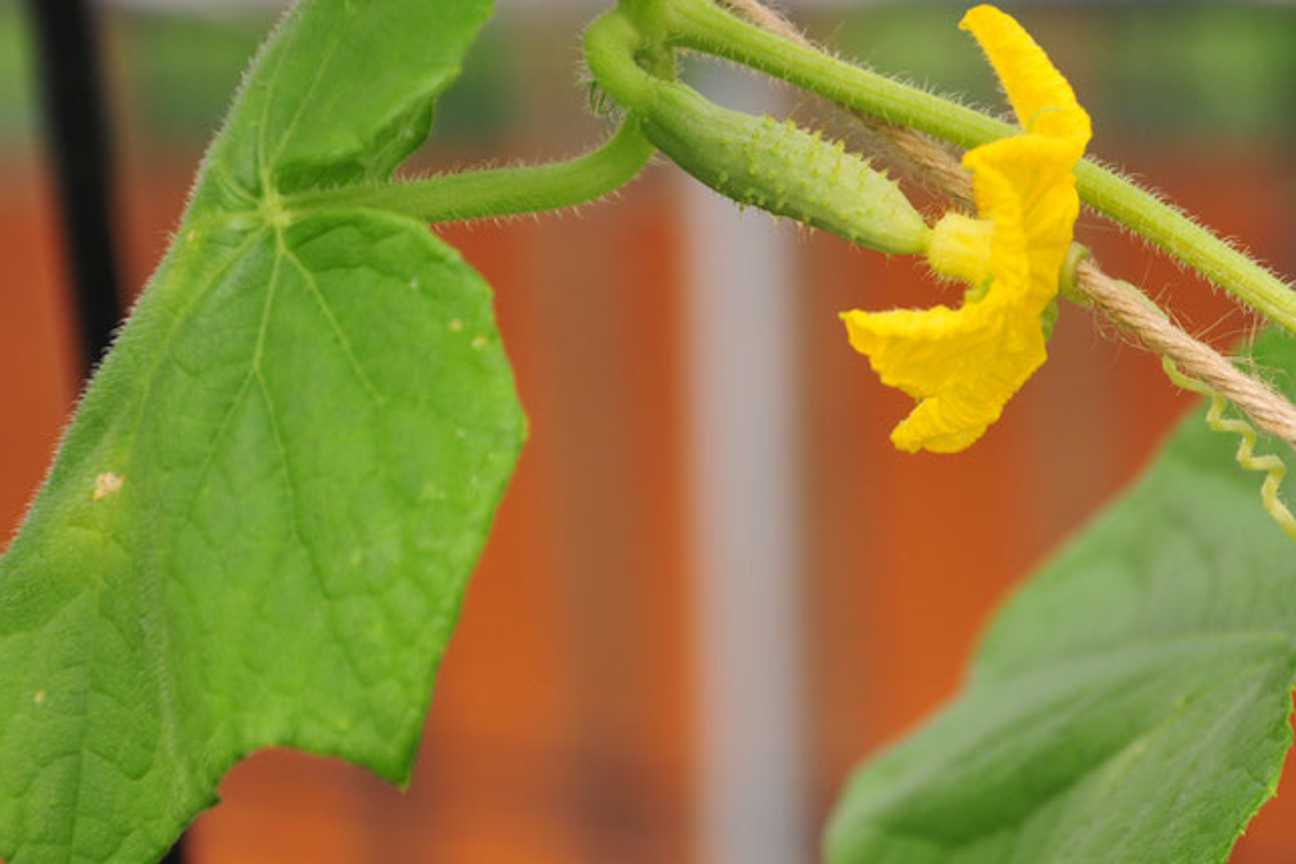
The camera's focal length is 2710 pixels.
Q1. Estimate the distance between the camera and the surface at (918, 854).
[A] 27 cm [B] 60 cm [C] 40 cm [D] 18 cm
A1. [C]

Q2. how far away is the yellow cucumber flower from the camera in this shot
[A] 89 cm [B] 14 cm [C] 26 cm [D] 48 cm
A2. [C]

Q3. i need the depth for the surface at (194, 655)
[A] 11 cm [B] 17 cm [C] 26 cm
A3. [C]

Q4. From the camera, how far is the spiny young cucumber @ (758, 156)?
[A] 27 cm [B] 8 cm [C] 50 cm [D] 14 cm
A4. [A]

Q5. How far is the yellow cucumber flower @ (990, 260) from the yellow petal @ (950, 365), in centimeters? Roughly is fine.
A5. 1 cm.

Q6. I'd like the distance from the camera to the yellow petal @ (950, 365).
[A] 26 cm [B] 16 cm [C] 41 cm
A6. [A]

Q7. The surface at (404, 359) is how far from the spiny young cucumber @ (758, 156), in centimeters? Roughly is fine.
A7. 4 cm.

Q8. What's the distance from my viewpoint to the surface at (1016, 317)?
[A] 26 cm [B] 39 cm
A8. [A]

